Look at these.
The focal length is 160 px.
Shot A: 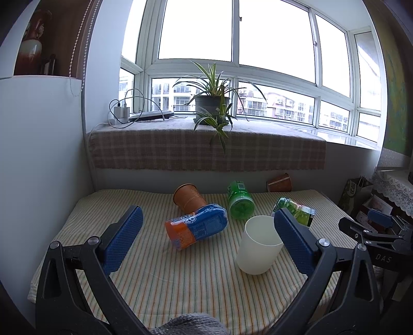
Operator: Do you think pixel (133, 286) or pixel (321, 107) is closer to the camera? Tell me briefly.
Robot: Pixel (133, 286) is closest.
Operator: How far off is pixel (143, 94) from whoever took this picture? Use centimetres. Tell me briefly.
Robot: It's about 104.3 cm away.
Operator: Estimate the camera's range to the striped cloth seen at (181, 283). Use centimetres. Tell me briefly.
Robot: Estimated at 20.8 cm.
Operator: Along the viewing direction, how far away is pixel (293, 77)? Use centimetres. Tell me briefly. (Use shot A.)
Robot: Looks like 113.3 cm.
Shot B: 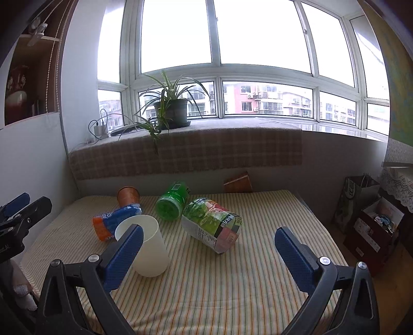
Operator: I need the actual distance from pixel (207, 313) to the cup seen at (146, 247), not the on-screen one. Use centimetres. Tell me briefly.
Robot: About 13.5 cm.
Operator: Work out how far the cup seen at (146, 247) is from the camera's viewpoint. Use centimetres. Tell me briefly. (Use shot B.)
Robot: Maybe 20.6 cm.
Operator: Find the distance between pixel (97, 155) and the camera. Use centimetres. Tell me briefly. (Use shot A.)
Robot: 46.4 cm or so.
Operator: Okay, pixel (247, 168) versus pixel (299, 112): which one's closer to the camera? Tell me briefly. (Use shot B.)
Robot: Pixel (247, 168) is the nearer one.
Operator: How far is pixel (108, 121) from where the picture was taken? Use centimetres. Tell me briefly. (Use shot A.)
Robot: 57.2 cm.
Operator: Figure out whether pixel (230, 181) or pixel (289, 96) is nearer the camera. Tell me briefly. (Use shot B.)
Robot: Should be pixel (230, 181).
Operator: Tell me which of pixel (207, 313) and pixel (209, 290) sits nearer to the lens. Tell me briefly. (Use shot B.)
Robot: The closer one is pixel (207, 313).
